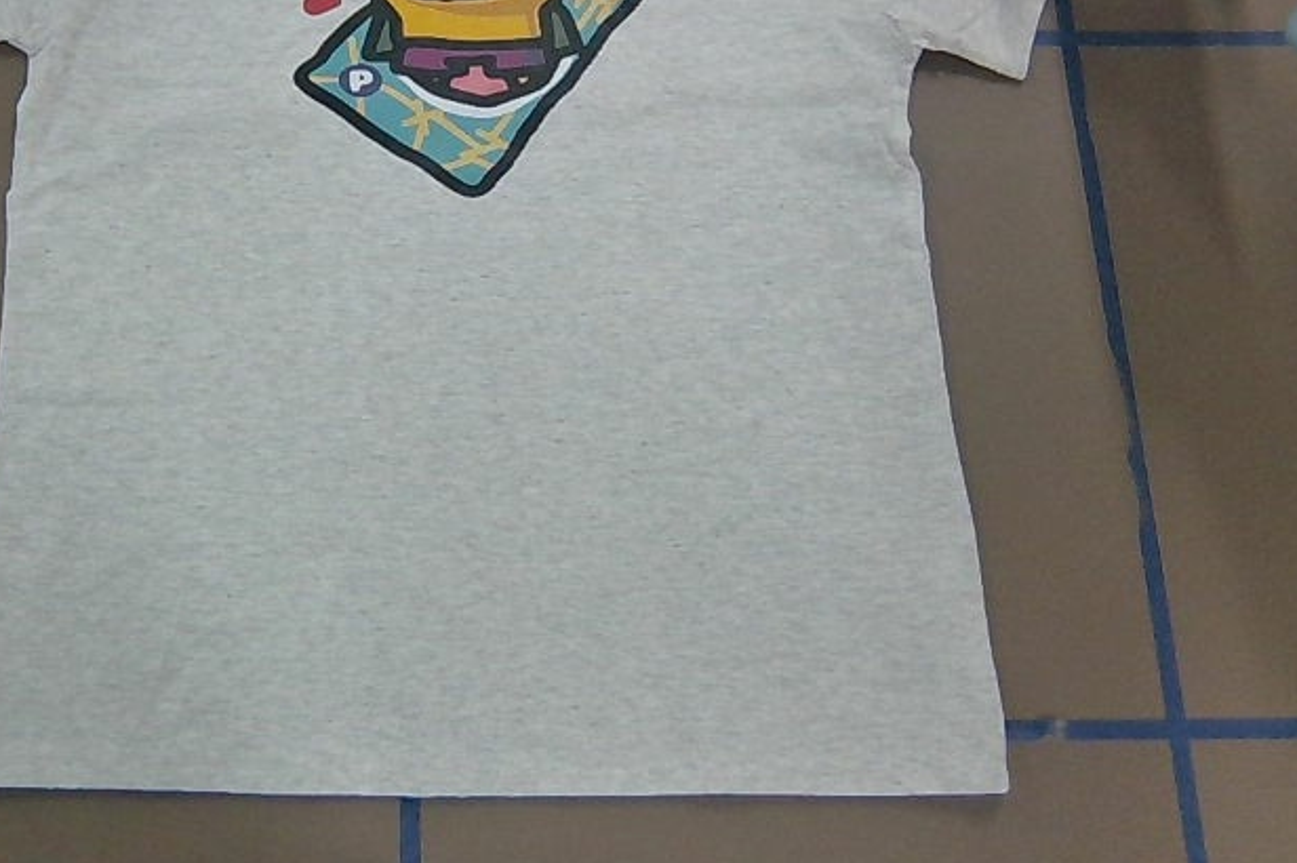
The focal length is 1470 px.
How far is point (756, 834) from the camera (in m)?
0.741
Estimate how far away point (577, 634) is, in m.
0.771
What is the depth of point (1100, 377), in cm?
82.6
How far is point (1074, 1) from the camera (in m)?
0.914
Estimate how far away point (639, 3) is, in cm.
90.5
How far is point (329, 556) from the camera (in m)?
0.787
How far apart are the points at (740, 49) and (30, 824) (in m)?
0.581
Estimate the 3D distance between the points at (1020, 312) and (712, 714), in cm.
29.0
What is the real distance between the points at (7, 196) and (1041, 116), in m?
0.617
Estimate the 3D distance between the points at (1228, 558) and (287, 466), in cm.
51.0
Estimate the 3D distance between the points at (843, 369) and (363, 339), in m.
0.270
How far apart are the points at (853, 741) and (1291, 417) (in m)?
0.313
